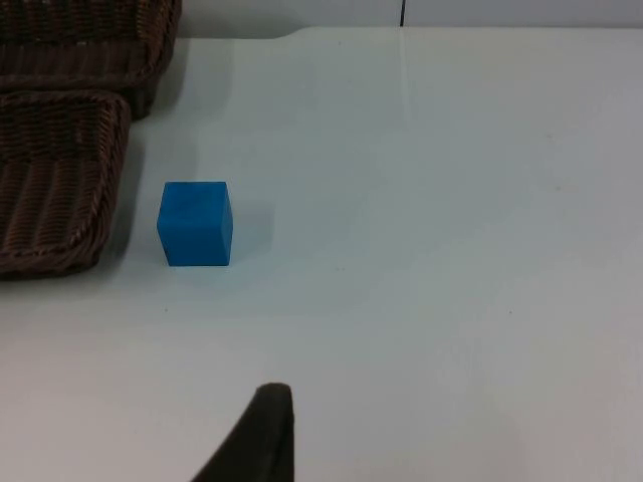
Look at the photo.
Find the real distance, not the image one, between the spot at pixel column 181, row 146 and the spot at pixel column 280, row 250. I need it in centimeters.

Approximately 16.9cm.

Find the real distance, not the image one, between the spot at pixel column 229, row 48 and the spot at pixel column 225, row 119. I need it in centimeters.

Approximately 13.0cm.

Find the real distance, not the image one, between the spot at pixel column 202, row 154 and the spot at pixel column 344, row 354. I need it in centimeters.

Approximately 25.9cm.

please estimate depth for the spot at pixel column 181, row 146
I need it in centimeters.

Approximately 59.8cm.

the depth at the spot at pixel column 280, row 250? I need it in centimeters.

Approximately 51.0cm.

How much further away from here is the spot at pixel column 202, row 154 than the spot at pixel column 228, row 381? I need it in centimeters.

Approximately 15.6cm.

